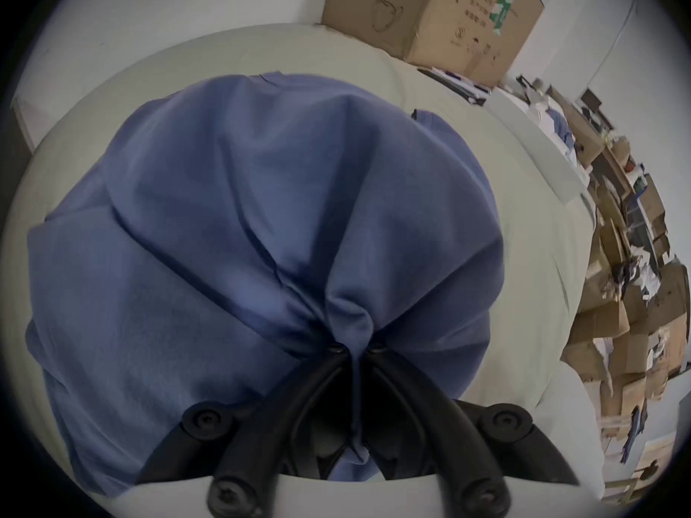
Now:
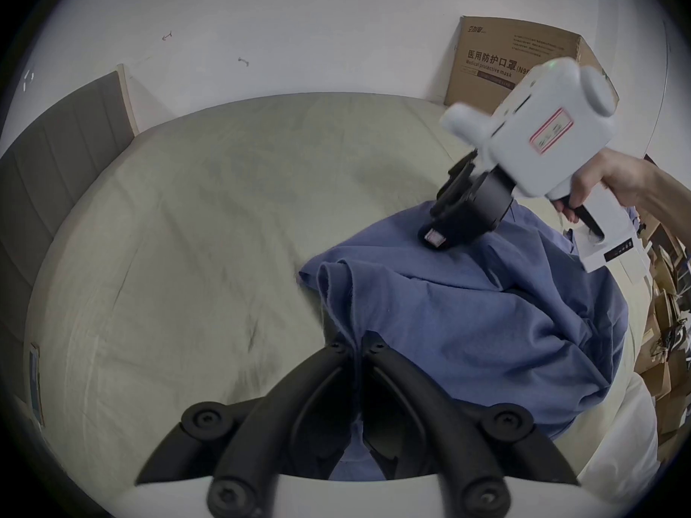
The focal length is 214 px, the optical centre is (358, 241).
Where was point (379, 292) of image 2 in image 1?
moved
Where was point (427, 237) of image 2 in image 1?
moved
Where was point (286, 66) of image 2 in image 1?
[144, 31]
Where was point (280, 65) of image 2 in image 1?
out of view
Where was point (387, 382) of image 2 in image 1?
on the gripper
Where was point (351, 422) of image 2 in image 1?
on the gripper
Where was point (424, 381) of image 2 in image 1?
on the gripper
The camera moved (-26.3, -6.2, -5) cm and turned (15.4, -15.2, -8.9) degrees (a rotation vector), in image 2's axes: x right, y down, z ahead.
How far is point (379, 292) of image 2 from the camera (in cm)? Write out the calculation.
Match in image 1: it moved, so can't triangulate
Depth by eye ~ 14.3 cm
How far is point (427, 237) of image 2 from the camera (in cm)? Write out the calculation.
Match in image 1: it moved, so can't triangulate
Depth by eye ~ 19.8 cm
